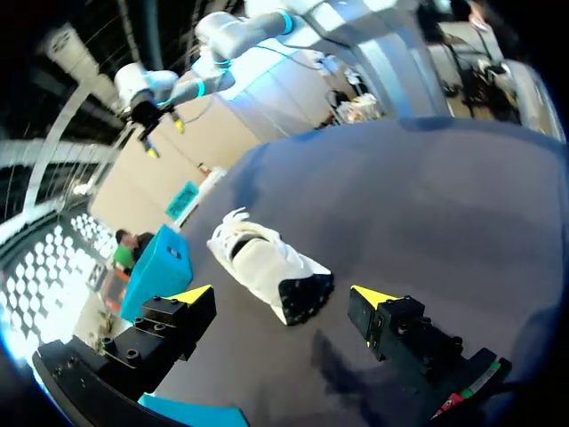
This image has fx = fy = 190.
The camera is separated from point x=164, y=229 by 25.6 in.
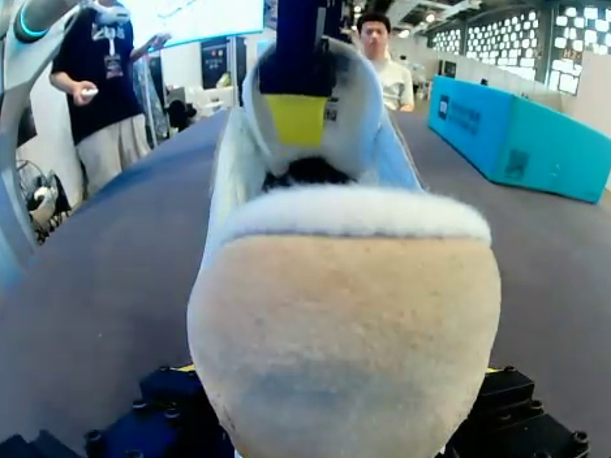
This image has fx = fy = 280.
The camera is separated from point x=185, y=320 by 6.4 in.
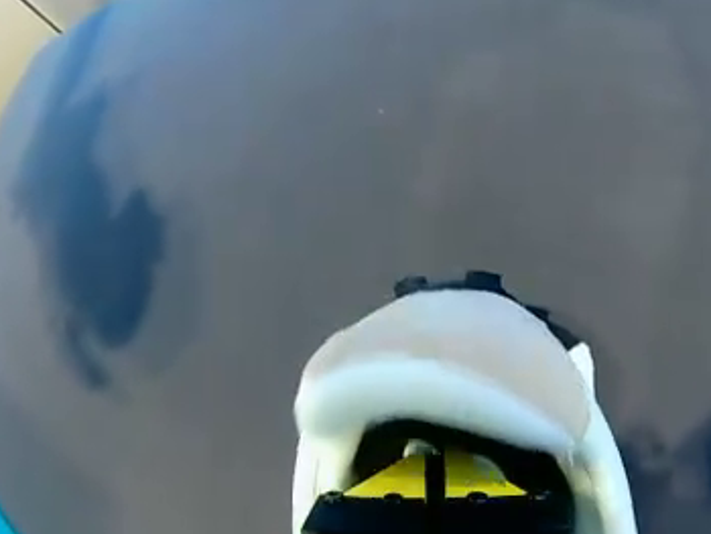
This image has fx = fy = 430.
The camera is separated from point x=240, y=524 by 7.4 in.
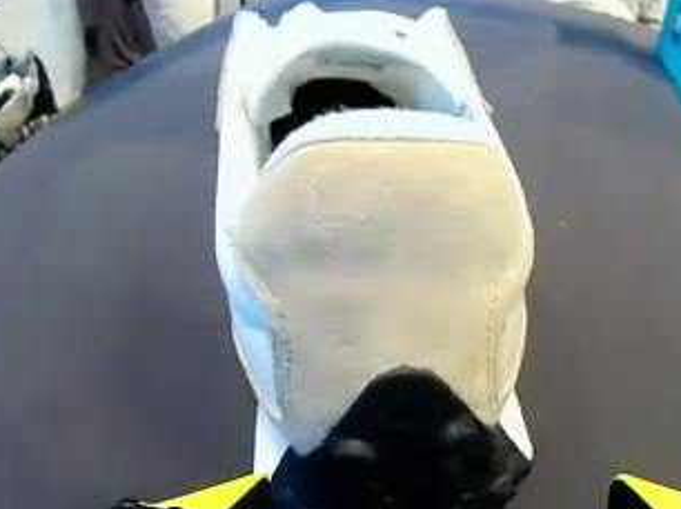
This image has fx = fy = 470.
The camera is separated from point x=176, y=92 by 16.7 in.
